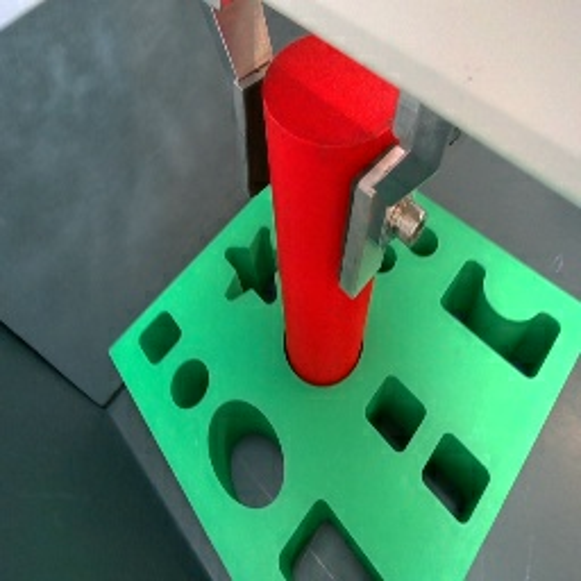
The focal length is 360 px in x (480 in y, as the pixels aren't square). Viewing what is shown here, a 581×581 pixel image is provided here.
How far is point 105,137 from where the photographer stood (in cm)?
29.2

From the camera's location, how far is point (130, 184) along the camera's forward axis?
0.301 meters

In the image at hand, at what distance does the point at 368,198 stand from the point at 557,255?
0.264 m

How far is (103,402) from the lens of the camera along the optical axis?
294mm

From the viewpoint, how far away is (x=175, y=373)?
0.797 ft

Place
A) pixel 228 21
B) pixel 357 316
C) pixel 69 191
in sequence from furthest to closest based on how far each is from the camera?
pixel 69 191
pixel 357 316
pixel 228 21

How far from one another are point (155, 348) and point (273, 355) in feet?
0.321

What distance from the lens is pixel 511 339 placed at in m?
0.233

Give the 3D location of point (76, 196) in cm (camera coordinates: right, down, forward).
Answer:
(-16.7, -5.8, 28.3)

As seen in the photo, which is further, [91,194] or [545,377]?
[91,194]

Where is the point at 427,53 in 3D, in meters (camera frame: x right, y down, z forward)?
(0.029, -0.036, 0.071)

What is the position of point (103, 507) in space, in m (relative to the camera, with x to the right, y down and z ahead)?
(-0.110, 0.098, 0.215)

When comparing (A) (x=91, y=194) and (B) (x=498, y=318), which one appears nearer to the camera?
(B) (x=498, y=318)

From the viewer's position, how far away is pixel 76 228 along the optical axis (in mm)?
284

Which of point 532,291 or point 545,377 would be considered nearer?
point 545,377

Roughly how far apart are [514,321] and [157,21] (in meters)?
0.330

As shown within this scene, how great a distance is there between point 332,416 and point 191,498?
0.089 meters

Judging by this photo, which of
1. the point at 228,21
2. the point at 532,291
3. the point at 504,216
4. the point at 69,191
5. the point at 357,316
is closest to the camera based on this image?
the point at 228,21

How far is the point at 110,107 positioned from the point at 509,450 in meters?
0.337

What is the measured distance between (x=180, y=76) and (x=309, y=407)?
24.8 centimetres

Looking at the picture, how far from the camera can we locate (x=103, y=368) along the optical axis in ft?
0.963

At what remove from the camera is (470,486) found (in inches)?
8.30

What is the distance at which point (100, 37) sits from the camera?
0.289 meters
